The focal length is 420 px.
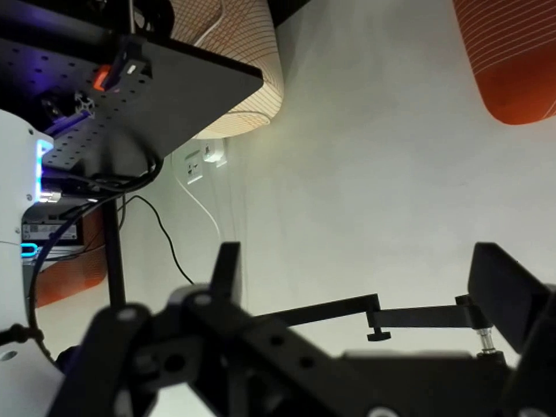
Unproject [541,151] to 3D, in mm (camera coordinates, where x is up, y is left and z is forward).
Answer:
(128, -592, 961)

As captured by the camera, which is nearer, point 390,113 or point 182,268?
point 390,113

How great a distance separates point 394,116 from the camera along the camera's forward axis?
48.52 inches

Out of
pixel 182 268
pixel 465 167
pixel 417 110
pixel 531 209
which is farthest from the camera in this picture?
pixel 182 268

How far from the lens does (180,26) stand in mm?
1232

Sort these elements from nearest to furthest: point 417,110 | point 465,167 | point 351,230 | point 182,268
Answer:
point 465,167 < point 417,110 < point 351,230 < point 182,268

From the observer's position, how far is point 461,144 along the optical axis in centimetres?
108.9

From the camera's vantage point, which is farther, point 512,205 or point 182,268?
point 182,268

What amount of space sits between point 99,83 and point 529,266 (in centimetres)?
95.5

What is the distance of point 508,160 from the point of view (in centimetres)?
100.9

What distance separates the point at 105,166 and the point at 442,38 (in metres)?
0.921

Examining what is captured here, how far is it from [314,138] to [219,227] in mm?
585

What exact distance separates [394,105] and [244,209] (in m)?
0.710

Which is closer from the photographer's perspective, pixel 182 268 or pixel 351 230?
pixel 351 230

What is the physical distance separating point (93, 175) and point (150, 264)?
134.2 cm

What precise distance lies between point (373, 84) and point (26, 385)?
1.159m

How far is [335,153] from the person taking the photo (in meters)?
1.377

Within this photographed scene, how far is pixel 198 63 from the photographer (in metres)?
0.505

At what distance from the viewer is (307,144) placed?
146.7 cm

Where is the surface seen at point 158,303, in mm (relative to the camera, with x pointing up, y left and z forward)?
(-448, 565, 2007)

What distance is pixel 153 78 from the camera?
1.652 ft

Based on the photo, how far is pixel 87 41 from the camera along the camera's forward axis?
431 millimetres

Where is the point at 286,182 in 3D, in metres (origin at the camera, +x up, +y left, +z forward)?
(0.095, -0.030, 1.526)
